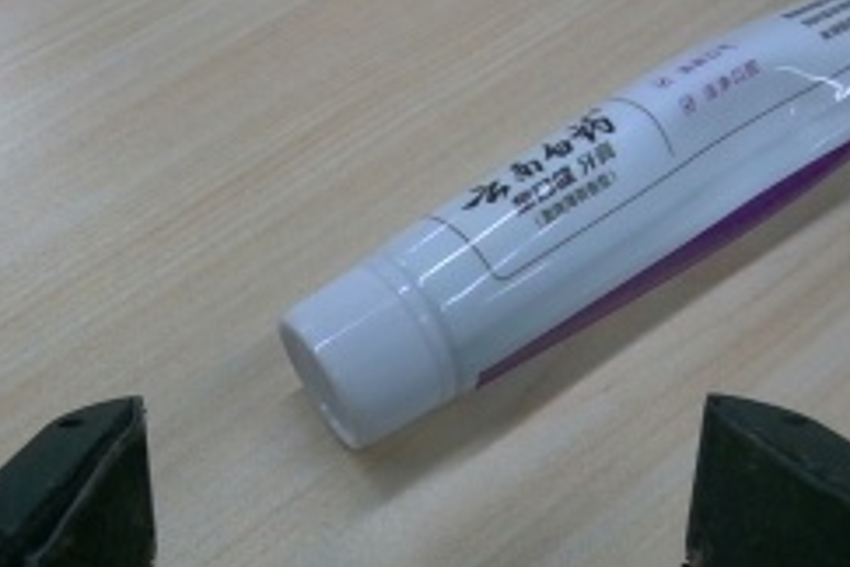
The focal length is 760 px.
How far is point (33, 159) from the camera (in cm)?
17.8
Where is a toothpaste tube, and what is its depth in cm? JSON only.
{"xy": [652, 190], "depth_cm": 13.4}
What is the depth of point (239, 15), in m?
0.199
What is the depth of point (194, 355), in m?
0.150
